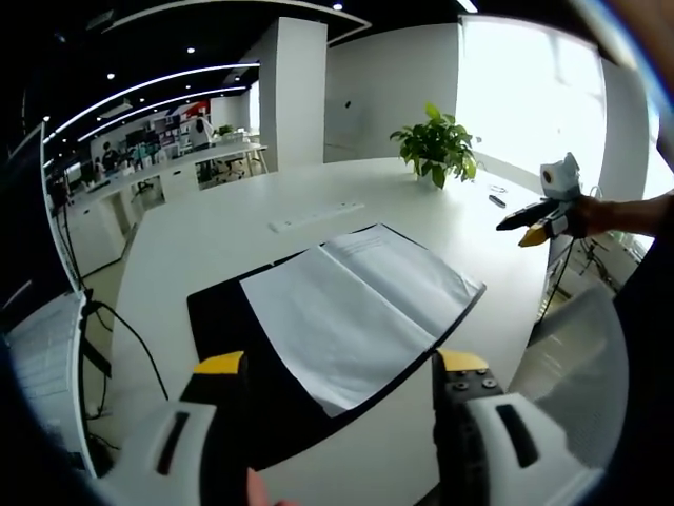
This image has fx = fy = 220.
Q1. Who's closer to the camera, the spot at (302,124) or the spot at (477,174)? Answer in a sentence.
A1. Measured from the camera, the closer of the spot at (302,124) and the spot at (477,174) is the spot at (477,174).

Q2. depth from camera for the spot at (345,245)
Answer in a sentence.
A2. In this image, the depth of the spot at (345,245) is roughly 0.46m.

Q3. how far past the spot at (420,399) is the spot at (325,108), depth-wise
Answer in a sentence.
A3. Behind the spot at (420,399), at a greater camera distance, sits the spot at (325,108), by 3.03m.

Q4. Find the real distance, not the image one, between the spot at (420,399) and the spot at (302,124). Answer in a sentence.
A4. Taking depth into account, the spot at (420,399) and the spot at (302,124) are 3.06m apart.

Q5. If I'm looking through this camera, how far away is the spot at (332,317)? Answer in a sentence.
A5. The camera's distance to the spot at (332,317) comes out to 0.32m.

